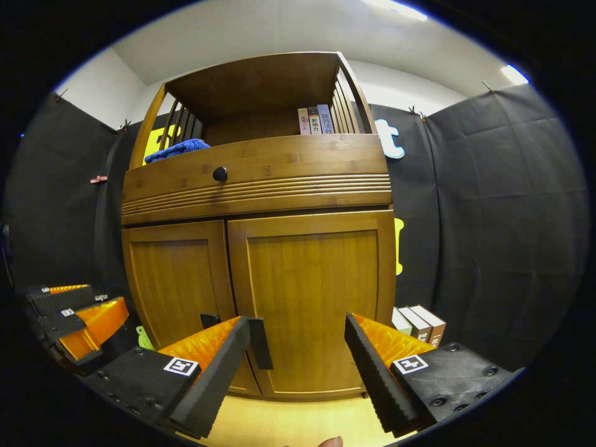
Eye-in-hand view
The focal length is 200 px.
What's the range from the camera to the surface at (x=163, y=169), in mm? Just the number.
325
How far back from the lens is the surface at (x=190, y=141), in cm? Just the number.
37.6
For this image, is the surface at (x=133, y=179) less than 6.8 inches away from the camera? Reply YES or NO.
NO
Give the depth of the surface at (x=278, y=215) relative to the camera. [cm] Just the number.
31.9
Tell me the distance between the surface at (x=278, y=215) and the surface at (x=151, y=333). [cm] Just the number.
44.7
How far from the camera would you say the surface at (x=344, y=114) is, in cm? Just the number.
49.7
